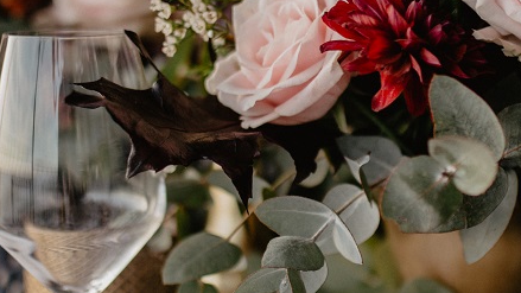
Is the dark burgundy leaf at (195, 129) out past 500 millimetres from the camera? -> Yes
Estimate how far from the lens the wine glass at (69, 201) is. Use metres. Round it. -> 0.66 metres.
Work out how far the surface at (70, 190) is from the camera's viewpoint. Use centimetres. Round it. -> 66 centimetres or so.
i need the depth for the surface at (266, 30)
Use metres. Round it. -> I'd estimate 0.65 metres.
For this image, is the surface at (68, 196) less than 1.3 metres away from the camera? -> Yes
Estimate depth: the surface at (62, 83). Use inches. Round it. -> It's 25 inches away.
